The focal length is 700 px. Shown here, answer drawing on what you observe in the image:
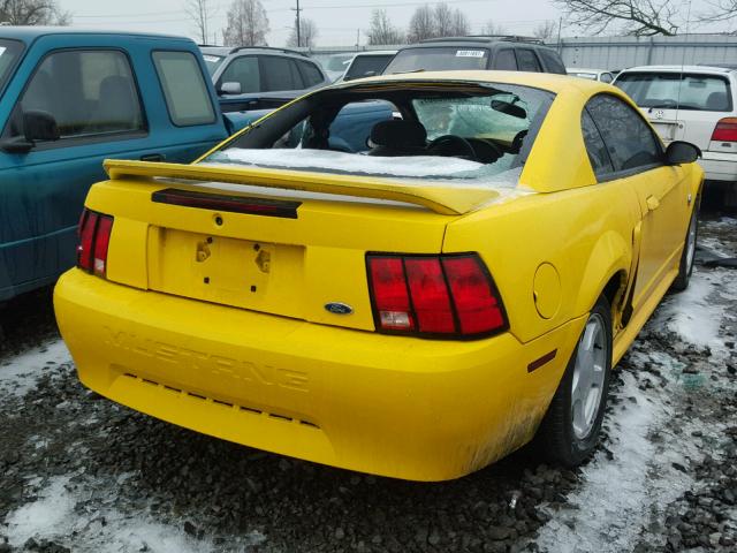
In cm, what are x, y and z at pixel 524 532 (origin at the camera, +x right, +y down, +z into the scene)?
(52, 86, 233)

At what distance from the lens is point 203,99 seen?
204 inches

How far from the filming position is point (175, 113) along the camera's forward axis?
15.9 feet

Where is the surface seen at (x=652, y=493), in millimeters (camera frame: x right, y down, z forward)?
(1043, 798, 2555)

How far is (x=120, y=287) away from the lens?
8.11 ft

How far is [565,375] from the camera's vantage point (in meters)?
2.45

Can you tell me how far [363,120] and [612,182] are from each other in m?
2.96

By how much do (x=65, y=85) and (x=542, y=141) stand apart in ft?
9.63

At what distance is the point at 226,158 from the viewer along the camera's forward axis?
3.22m

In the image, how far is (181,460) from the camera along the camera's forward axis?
2.75m

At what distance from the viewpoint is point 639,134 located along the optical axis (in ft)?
12.0

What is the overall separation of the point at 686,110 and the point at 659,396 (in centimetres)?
539

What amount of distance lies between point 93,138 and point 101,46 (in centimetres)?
65

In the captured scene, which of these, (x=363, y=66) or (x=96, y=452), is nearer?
(x=96, y=452)

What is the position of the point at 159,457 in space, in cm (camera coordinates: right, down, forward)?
(-83, 72, 277)

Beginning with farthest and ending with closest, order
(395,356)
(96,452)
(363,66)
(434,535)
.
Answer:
(363,66)
(96,452)
(434,535)
(395,356)

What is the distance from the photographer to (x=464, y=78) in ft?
10.3

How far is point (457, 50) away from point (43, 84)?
570 centimetres

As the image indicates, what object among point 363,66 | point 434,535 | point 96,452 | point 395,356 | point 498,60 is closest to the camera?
point 395,356

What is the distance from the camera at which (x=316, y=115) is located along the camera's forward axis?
3.64m

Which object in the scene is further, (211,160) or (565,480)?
(211,160)

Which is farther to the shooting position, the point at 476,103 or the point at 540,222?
the point at 476,103

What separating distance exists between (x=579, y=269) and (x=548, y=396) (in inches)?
17.8
